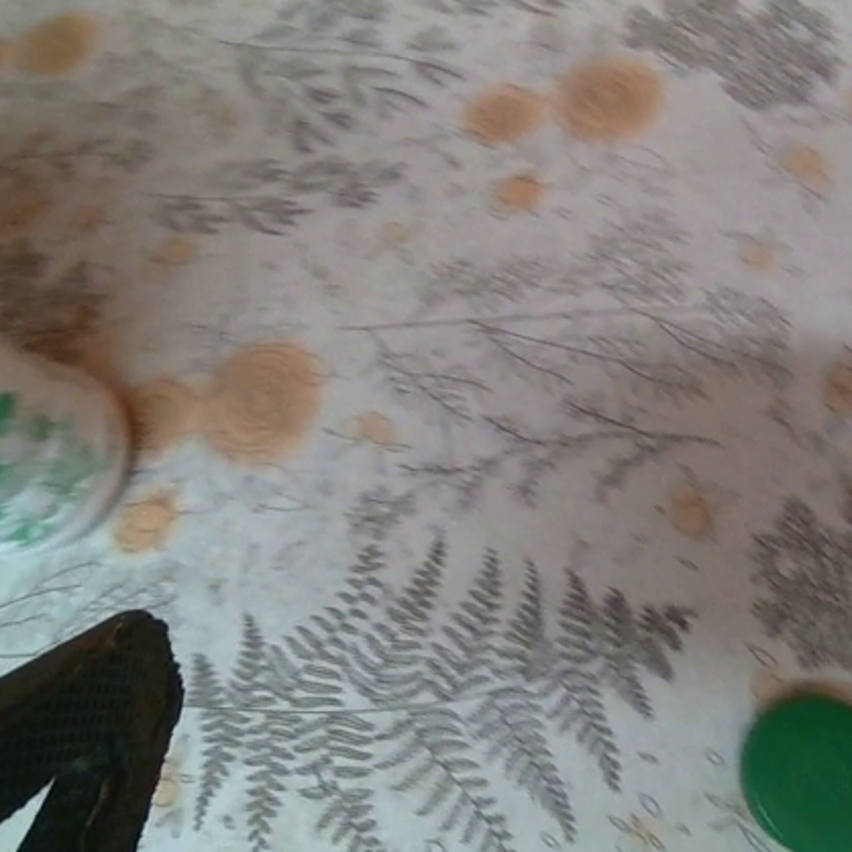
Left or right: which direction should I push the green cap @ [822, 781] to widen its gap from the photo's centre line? right
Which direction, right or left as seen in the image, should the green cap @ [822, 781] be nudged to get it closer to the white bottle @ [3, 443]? left
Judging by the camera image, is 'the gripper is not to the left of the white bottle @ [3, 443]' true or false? true
